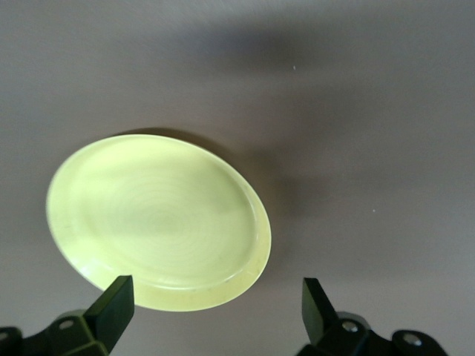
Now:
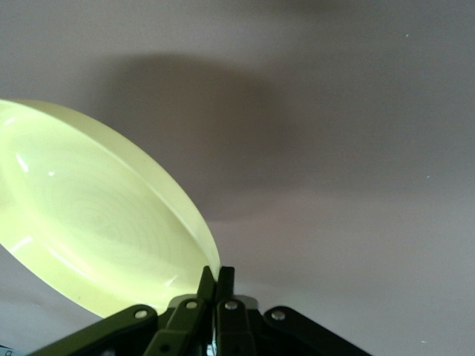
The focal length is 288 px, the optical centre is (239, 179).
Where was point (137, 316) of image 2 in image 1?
on the gripper
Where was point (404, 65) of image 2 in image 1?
[304, 100]
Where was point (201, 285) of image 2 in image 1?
on the gripper
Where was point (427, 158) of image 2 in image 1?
[366, 193]
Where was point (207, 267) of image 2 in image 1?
on the gripper
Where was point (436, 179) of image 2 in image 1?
[384, 214]
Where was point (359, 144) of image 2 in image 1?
[288, 189]
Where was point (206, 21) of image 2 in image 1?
[91, 88]
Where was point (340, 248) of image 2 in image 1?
hidden
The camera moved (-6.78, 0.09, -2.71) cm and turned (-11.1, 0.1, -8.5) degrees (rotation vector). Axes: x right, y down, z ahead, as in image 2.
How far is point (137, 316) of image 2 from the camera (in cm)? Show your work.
In image 1: it moves with the camera, so can't triangulate
Depth ≈ 10.7 cm
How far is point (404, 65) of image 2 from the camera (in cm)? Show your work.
In image 1: (304, 100)
Lens distortion: small
Without the rotation = (304, 100) rotated by (11.1, -0.1, 8.5) degrees = (324, 48)
Shift in x = 324 − 404 = -80 px
Pixels from centre = 324 − 239 = 85 px
Depth = (focal length × move right − pixels from centre × move ahead) ÷ shift = (288 × (-6.78) − 85 × (-2.71)) ÷ (-80) = (-1952.64 − (-230.35)) ÷ (-80) = -1722.29 ÷ (-80) = 21.5 cm
